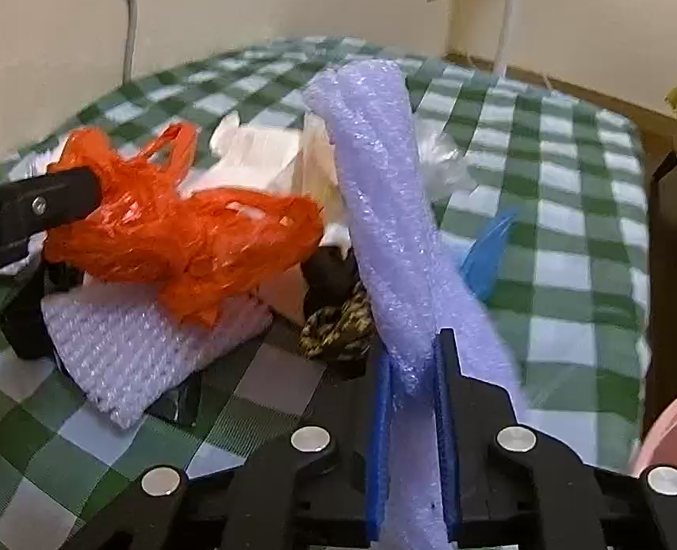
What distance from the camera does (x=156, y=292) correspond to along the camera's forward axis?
20.2 cm

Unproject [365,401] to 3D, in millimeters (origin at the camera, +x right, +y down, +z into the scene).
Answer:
(5, 25, 95)

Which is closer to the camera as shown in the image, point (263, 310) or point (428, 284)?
point (428, 284)

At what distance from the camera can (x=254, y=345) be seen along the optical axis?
0.224 meters

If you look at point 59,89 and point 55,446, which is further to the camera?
point 59,89

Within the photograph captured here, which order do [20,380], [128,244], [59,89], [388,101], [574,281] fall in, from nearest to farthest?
[388,101] < [128,244] < [20,380] < [574,281] < [59,89]

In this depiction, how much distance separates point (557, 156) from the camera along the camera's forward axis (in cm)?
36.4

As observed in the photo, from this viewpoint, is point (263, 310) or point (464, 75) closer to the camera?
point (263, 310)

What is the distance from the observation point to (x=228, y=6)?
514 millimetres

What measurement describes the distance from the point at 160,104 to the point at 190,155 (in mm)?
189

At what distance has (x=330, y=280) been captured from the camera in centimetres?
20.5

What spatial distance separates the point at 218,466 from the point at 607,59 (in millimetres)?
1537

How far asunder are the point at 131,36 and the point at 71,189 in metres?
0.342

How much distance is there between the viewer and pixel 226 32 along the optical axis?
0.531 meters

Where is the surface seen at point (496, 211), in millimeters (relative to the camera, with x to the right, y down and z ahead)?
(102, -40, 302)

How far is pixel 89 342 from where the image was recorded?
0.180m

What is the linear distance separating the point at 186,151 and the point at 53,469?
16.9 cm

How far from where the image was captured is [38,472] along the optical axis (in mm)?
161

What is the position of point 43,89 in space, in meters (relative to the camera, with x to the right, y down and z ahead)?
(-0.262, -0.149, 0.343)

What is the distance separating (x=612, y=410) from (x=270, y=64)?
47.6cm

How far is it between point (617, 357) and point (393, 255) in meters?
0.154

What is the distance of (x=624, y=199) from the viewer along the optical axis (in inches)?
12.47

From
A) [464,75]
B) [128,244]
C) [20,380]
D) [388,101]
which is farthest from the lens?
[464,75]
